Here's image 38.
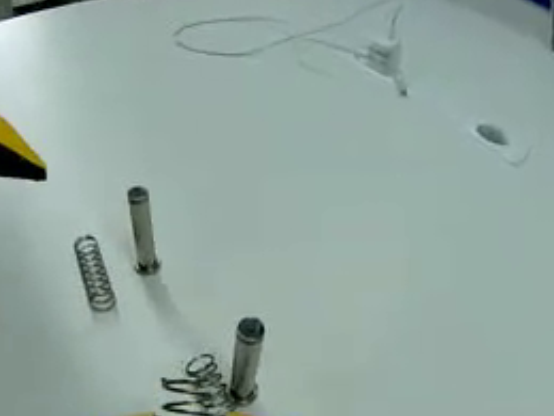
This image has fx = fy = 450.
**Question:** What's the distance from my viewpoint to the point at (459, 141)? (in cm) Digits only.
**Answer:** 43.7

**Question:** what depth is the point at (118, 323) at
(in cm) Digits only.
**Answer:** 23.6

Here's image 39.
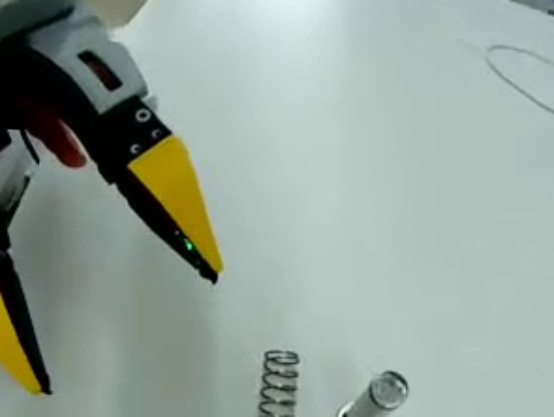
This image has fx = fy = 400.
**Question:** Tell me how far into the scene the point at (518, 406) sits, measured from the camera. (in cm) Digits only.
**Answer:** 14.6

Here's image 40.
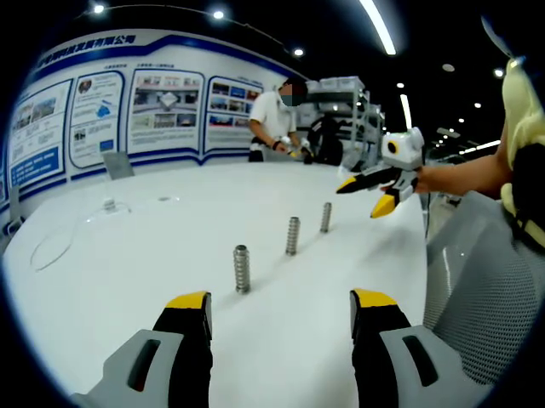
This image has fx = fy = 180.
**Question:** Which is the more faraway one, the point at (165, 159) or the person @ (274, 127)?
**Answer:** point at (165, 159)

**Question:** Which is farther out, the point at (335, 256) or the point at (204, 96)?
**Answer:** point at (204, 96)

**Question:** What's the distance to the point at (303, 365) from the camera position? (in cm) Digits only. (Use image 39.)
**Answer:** 16.3

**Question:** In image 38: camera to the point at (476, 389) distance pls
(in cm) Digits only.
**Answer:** 22.6

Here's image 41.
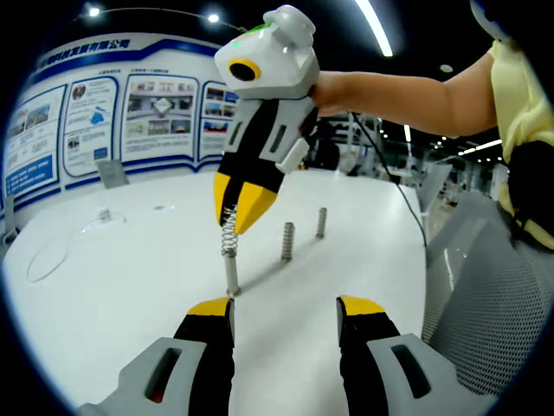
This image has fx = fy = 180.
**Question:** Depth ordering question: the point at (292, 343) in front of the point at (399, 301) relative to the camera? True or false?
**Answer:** True.

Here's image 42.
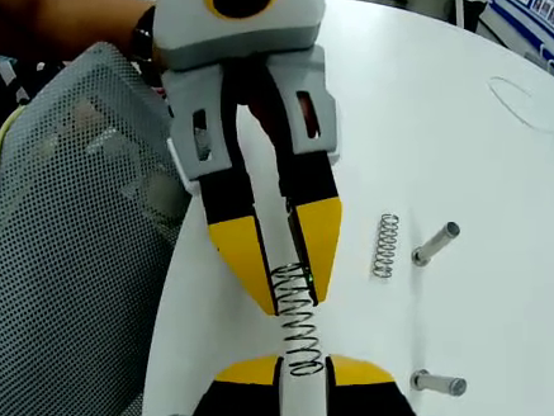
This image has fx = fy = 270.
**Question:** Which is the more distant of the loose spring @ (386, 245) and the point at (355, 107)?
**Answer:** point at (355, 107)

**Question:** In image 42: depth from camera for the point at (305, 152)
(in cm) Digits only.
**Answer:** 11.7

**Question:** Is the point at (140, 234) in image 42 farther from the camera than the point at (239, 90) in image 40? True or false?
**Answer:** False.

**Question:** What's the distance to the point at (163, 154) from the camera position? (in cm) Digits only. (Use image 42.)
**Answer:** 23.7

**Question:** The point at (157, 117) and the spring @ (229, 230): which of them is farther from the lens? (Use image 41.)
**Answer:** point at (157, 117)

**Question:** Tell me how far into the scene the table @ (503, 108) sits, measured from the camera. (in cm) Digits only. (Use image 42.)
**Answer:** 30.1

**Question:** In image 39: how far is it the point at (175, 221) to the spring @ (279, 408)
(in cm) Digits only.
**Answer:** 8.7

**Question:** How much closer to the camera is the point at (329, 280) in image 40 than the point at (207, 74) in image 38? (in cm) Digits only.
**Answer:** 28.6

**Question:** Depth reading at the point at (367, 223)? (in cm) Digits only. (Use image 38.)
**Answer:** 32.5

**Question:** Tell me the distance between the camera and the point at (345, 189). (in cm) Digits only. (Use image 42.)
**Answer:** 23.6

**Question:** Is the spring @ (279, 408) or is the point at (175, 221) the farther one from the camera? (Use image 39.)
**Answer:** spring @ (279, 408)

